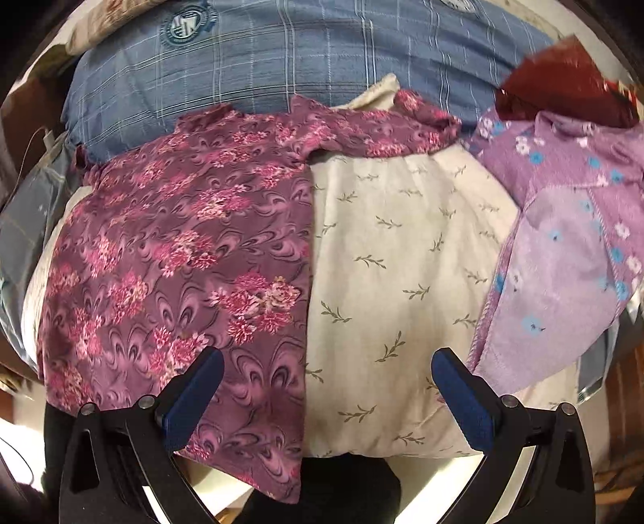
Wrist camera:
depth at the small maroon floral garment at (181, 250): 20.6 cm.
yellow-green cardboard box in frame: No.
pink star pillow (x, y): No pink star pillow in view.
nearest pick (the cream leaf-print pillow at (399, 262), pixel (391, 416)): Pixel (391, 416).
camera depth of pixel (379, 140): 32.4 cm.
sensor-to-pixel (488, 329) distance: 16.8 cm.
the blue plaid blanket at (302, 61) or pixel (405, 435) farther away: The blue plaid blanket at (302, 61).
